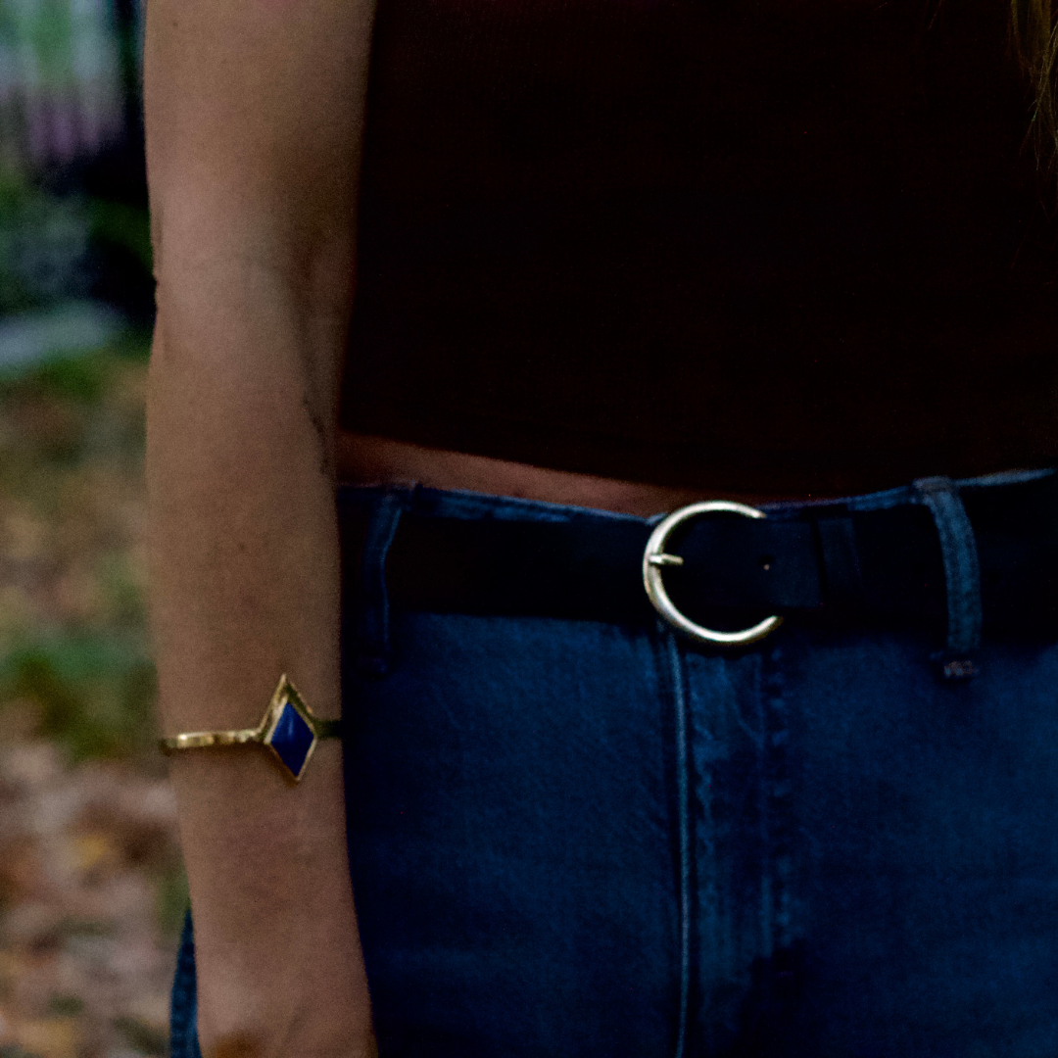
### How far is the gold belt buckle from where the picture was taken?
Its depth is about 20.7 inches.

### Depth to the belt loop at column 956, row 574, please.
21.0 inches.

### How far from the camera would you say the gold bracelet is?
It's about 20.0 inches away.

